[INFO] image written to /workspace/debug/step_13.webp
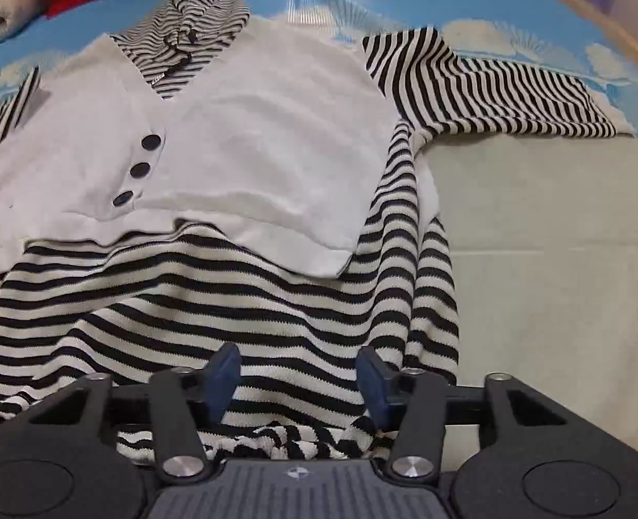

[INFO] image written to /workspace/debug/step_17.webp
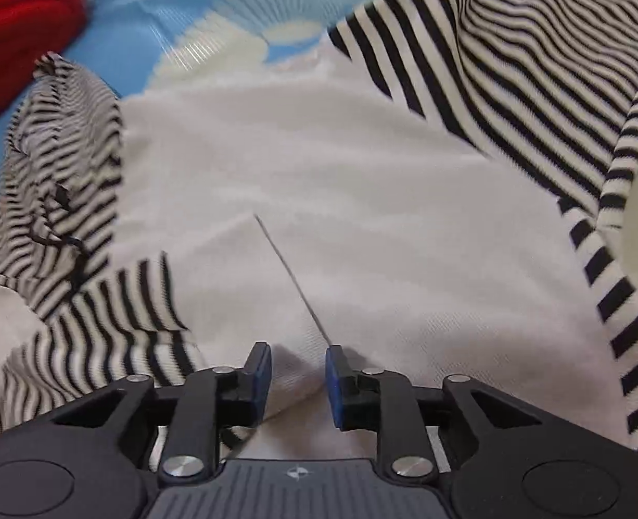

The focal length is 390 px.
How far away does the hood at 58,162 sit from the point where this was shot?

30.6 cm

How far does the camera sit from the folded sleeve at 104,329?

21.2 cm

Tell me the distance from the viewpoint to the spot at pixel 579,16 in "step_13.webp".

67.8 cm

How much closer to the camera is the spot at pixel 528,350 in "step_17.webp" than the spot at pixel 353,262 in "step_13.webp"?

12.8 cm

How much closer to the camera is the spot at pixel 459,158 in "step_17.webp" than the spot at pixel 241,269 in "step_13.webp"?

7.1 cm

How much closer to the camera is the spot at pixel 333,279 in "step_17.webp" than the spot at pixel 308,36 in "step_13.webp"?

28.8 cm

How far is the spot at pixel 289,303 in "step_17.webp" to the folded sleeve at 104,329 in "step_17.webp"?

12.2 cm

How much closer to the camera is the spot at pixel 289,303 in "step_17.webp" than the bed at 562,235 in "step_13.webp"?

11.2 cm

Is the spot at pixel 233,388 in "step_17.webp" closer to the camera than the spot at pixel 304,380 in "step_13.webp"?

yes

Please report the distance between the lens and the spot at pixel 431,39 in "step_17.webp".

20.5 cm

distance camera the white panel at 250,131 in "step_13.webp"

37.0 cm

